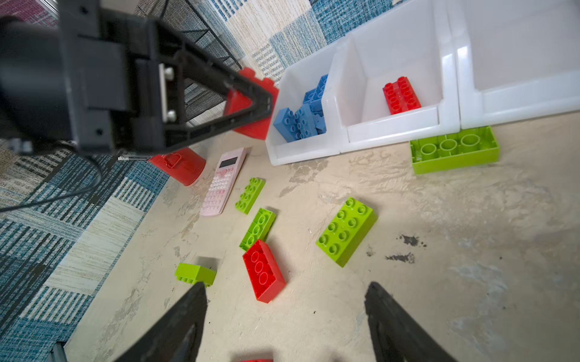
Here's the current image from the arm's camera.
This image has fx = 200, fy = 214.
**Question:** For a time-of-flight sensor at the lens, would the green lego seen at column 466, row 148 or the green brick seen at column 248, row 196 return its echo earlier? Answer the green lego seen at column 466, row 148 or the green brick seen at column 248, row 196.
**Answer:** the green lego

**Question:** Suppose the red lego seen at column 401, row 98 and the green brick seen at column 248, row 196 switched positions. On which side of the green brick seen at column 248, row 196 would the red lego seen at column 401, row 98 then be, right or left?
**Answer:** left

**Question:** To put the green lego seen at column 466, row 148 dead centre, is aiming the camera a bit more to the left the correct fix?
**Answer:** no

**Question:** Would moving the green lego seen at column 466, row 148 a bit to the right, as the camera sees it, bring it sideways closer to the green brick seen at column 248, row 196?
**Answer:** no

**Question:** Which vertical rule-of-thirds line is the red lego seen at column 401, row 98 farther from: left or right?
**Answer:** left

